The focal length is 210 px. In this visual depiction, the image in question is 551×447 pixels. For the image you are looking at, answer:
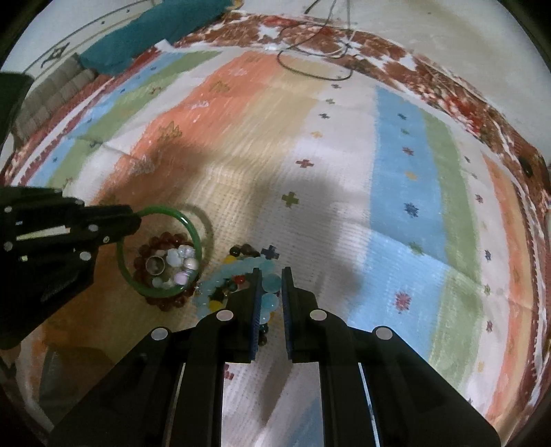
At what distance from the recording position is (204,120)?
0.262 m

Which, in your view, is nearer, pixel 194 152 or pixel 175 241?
pixel 175 241

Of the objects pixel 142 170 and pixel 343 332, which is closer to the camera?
pixel 343 332

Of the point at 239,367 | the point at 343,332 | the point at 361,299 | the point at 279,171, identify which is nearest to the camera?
the point at 343,332

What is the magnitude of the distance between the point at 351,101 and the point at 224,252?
0.330 m

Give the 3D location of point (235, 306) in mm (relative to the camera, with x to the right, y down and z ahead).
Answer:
(-16, 33, 80)

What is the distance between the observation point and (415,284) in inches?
6.97

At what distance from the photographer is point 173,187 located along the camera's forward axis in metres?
0.213

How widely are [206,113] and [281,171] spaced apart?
0.515ft

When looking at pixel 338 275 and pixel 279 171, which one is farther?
pixel 279 171

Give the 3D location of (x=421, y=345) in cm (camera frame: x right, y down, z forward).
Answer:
(15.0, 12.3, 15.2)

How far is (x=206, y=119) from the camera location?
26.3cm

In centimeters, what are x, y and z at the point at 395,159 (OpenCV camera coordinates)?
(17.2, -9.4, 25.6)

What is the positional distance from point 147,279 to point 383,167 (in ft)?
0.986

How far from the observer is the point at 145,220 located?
192 millimetres

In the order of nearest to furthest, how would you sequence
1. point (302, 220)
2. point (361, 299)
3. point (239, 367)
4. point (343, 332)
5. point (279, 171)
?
point (343, 332) < point (239, 367) < point (361, 299) < point (302, 220) < point (279, 171)

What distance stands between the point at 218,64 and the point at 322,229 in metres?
0.422

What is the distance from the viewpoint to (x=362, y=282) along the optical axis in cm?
17.5

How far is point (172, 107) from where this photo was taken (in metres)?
0.275

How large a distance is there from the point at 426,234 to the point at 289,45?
1.842 feet

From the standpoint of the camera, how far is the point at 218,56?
0.376 m

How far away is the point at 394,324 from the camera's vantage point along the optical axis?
16.2cm

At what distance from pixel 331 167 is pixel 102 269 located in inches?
10.99
